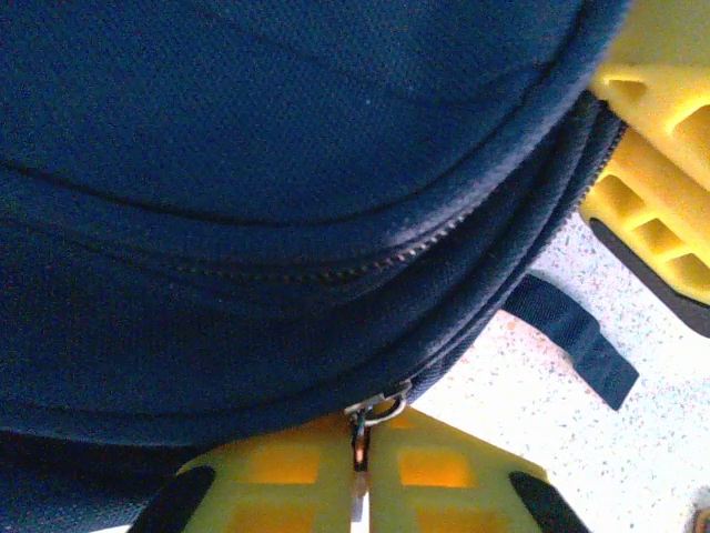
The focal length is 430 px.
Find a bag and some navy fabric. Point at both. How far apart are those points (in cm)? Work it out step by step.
Bag: at (272, 208), depth ≈ 5.6 cm
Navy fabric: at (536, 300), depth ≈ 20.7 cm
Gap across the image ≈ 10.1 cm
Depth gap = 20.7 - 5.6 = 15.1 cm
Straight-line distance = sqrt(gap across the image^2 + depth gap^2) = sqrt(10.1^2 + 15.1^2) = 18.2 cm
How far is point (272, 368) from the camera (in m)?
0.068
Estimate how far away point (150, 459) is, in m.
0.079
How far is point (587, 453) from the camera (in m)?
0.225
